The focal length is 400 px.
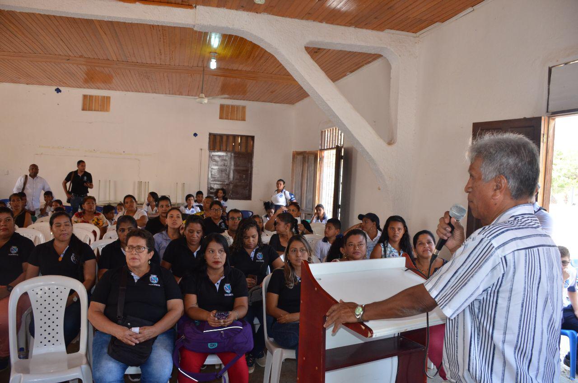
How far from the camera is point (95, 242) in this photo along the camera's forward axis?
4043 millimetres

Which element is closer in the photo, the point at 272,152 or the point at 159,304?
the point at 159,304

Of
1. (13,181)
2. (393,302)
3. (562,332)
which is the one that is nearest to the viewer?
(393,302)

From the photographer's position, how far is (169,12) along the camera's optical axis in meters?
4.59

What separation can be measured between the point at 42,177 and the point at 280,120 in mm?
6332

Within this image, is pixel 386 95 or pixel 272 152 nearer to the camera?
pixel 386 95

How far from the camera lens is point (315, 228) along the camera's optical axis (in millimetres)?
6145

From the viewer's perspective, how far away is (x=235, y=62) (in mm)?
7148

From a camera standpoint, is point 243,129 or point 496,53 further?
point 243,129

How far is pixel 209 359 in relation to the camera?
2570 mm

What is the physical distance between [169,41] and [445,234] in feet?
18.4

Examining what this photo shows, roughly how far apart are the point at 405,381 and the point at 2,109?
36.9 feet

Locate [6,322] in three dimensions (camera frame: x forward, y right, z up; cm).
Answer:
(270, -191, -89)

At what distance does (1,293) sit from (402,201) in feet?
14.5

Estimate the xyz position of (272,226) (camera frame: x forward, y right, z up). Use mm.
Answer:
(5906, -251, -522)

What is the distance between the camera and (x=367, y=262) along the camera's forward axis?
2.02 m

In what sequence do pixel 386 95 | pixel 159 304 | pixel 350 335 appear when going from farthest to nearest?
pixel 386 95
pixel 159 304
pixel 350 335

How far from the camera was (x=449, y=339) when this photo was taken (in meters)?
1.39

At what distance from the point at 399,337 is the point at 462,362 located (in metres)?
0.91

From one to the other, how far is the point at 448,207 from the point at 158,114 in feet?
27.4

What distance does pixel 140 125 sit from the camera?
34.7 feet

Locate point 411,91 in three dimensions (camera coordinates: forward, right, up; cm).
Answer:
(537, 164, 134)

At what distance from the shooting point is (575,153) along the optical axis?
6.00m
